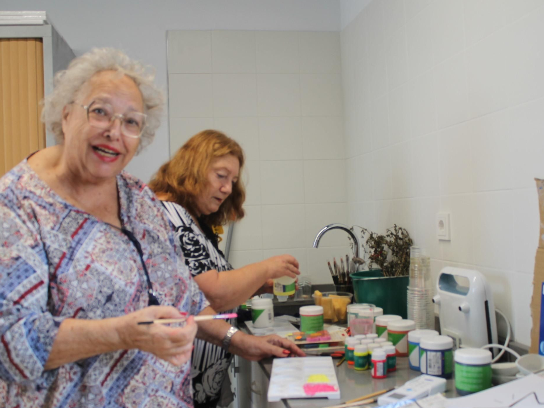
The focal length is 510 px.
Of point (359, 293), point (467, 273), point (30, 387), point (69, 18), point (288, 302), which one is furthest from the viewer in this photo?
point (69, 18)

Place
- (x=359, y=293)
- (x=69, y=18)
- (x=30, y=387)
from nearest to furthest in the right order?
(x=30, y=387)
(x=359, y=293)
(x=69, y=18)

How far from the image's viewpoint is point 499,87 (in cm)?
143

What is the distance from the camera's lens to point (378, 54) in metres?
2.32

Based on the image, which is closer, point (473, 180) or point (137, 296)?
point (137, 296)

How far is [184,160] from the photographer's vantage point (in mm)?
1687

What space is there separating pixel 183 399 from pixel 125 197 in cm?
49

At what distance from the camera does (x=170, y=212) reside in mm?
1522

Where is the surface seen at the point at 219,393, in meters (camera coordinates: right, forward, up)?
(-0.18, 1.72, -0.64)

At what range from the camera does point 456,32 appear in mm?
1645

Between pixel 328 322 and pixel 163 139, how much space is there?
1.39 metres

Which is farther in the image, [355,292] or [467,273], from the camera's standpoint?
[355,292]

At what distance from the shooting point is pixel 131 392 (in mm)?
1055

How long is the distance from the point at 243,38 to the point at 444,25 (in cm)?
135

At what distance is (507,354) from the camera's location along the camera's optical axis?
1372 mm

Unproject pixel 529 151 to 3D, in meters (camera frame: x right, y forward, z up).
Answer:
(0.67, 1.32, 0.14)

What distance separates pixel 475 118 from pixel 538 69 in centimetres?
30

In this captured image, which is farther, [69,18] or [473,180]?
[69,18]

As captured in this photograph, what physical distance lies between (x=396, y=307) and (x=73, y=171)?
3.85 feet

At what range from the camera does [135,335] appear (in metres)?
0.92

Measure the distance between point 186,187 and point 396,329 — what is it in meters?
0.78

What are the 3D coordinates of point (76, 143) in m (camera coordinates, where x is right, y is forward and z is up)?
(-0.40, 1.04, 0.12)

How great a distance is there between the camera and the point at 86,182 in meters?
1.09
